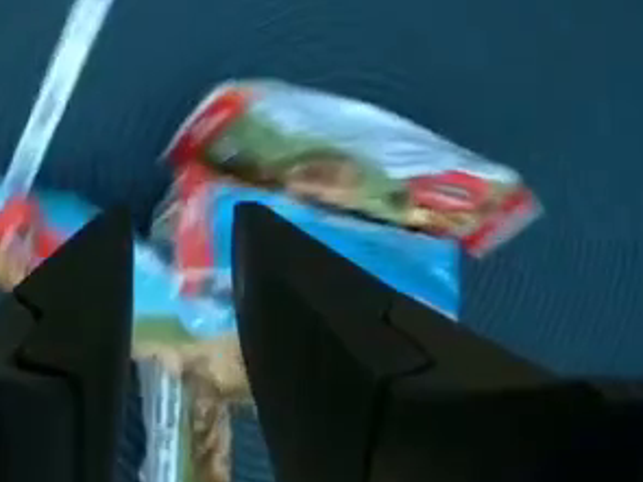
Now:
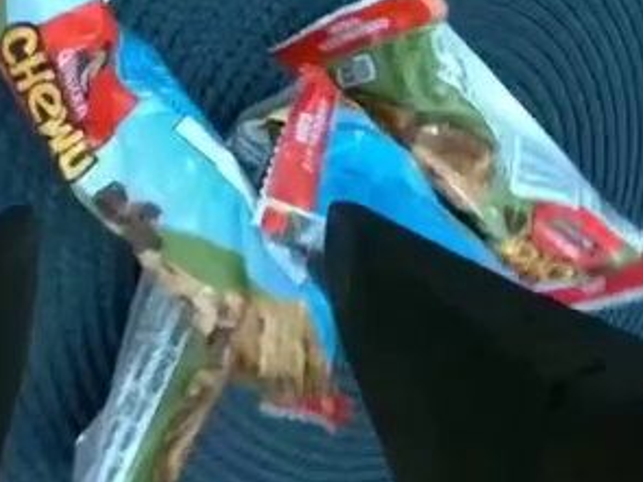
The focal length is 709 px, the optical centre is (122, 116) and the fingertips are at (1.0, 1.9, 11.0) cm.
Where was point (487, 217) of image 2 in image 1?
[371, 207]
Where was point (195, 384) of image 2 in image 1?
[200, 409]
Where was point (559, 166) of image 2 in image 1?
[421, 141]
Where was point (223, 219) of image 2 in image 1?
[158, 298]
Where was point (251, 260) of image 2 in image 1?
[185, 320]
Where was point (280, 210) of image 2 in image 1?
[193, 276]
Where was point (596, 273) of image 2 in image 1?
[484, 211]
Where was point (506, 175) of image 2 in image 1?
[378, 167]
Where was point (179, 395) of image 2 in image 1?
[191, 420]
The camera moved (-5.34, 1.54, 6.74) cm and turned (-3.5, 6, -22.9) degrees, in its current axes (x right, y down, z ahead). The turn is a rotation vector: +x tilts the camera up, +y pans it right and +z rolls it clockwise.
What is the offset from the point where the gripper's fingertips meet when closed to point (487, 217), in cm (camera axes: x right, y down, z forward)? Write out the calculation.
Same point in image 1: (371, 207)
Lens distortion: small
With the camera's turn undone = (371, 207) rotated by (3.5, -6, 22.9) degrees = (246, 234)
Parallax in x = 246 - 487 = -241 px
Pixels from centre = 246 - 122 = 124 px
Depth = (focal length * move right - pixels from centre * move ahead) / parallax = (709 * (-5.34) - 124 * 6.74) / (-241) = (-3786.06 - 835.76) / (-241) = -4621.82 / (-241) = 19.2 cm
Right of the camera = (x - centre x) * depth / focal length = (487 - 122) * 19.2 / 709 = 9.9 cm
Down from the camera = (y - centre y) * depth / focal length = (217 - 116) * 19.2 / 709 = 2.7 cm
From the fingertips = (right, down, depth) - fingertips = (9.9, 2.7, 19.2) - (1.0, 1.9, 11.0) = (8.9, 0.8, 8.2) cm
Between the fingers? no
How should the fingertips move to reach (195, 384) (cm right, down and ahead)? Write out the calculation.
Same point in image 1: (200, 409)
Lens distortion: small
With the camera's turn undone = (200, 409) rotated by (3.5, -6, 22.9) degrees = (17, 354)
Parallax in x = 17 - 195 = -178 px
Pixels from centre = 17 - 122 = -105 px
Depth = (focal length * move right - pixels from centre * move ahead) / parallax = (709 * (-5.34) - (-105) * 6.74) / (-178) = (-3786.06 - (-707.7)) / (-178) = -3078.36 / (-178) = 17.3 cm
Right of the camera = (x - centre x) * depth / focal length = (195 - 122) * 17.3 / 709 = 1.8 cm
Down from the camera = (y - centre y) * depth / focal length = (384 - 116) * 17.3 / 709 = 6.5 cm
From the fingertips = (right, down, depth) - fingertips = (1.8, 6.5, 17.3) - (1.0, 1.9, 11.0) = (0.8, 4.6, 6.3) cm
Between the fingers? no
